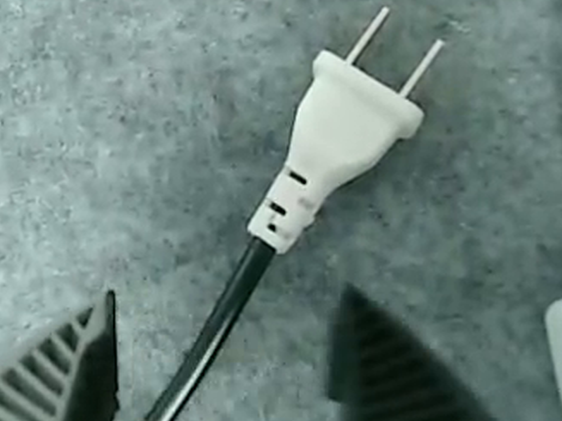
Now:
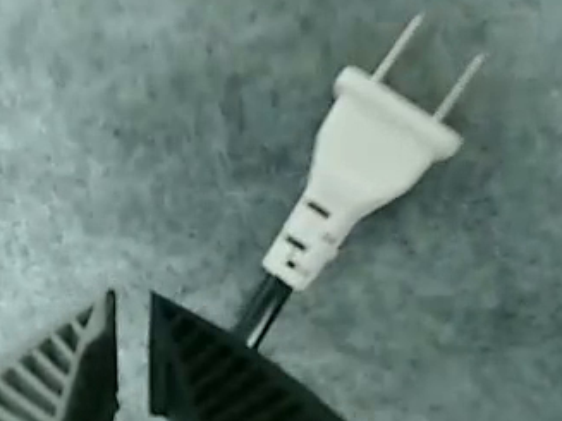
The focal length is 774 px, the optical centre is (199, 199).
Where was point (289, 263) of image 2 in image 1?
[271, 226]
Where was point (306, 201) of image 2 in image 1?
[287, 171]
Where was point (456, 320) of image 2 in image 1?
[427, 289]
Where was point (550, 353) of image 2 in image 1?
[517, 320]
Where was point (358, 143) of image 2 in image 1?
[332, 117]
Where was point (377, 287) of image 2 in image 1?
[354, 258]
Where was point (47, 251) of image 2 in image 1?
[56, 226]
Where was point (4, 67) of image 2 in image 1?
[26, 64]
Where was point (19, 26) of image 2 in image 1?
[40, 29]
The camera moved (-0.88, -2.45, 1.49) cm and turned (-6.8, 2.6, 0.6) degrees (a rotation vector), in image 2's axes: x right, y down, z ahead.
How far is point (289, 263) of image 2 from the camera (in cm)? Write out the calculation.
Match in image 1: (271, 226)
Lens distortion: small
Corrected for the turn = (271, 226) rotated by (6.8, -2.6, -0.6) degrees = (236, 133)
Parallax in y = 133 - 263 = -130 px
Pixels from centre = 133 - 199 = -66 px
Depth = (focal length * move down - pixels from centre * move ahead) / parallax = (774 * (-2.45) - (-66) * 1.49) / (-130) = (-1896.3 - (-98.34)) / (-130) = -1797.96 / (-130) = 13.8 cm
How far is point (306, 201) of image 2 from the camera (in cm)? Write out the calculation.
Match in image 1: (287, 171)
Lens distortion: small
Corrected for the turn = (287, 171) rotated by (6.8, -2.6, -0.6) degrees = (252, 78)
Parallax in y = 78 - 201 = -123 px
Pixels from centre = 78 - 199 = -121 px
Depth = (focal length * move down - pixels from centre * move ahead) / parallax = (774 * (-2.45) - (-121) * 1.49) / (-123) = (-1896.3 - (-180.29)) / (-123) = -1716.01 / (-123) = 14.0 cm
